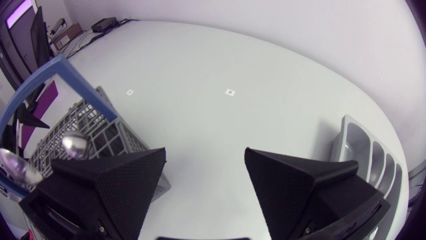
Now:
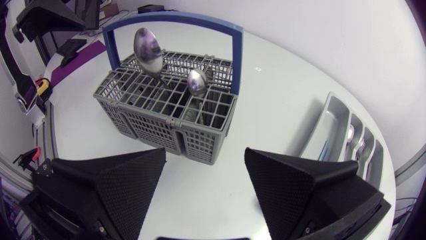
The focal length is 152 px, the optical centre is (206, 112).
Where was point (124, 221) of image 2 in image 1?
on the gripper
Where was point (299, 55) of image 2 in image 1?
[287, 46]
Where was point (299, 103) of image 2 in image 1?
[298, 143]
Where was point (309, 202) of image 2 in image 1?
on the gripper
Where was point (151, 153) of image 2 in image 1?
on the gripper
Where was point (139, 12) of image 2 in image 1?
[93, 31]
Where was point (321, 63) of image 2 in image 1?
[318, 53]
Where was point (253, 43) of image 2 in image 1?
[221, 44]
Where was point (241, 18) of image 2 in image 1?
[202, 10]
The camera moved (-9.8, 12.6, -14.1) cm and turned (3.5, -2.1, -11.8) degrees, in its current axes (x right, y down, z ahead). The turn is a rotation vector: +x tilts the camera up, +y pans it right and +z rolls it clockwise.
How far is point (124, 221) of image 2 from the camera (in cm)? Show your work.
Same point in image 1: it moves with the camera, so can't triangulate
Depth by eye: about 4.8 cm
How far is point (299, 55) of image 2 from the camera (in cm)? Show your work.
Same point in image 1: (287, 46)
Lens distortion: too large to triangulate
Depth by eye: about 55.2 cm
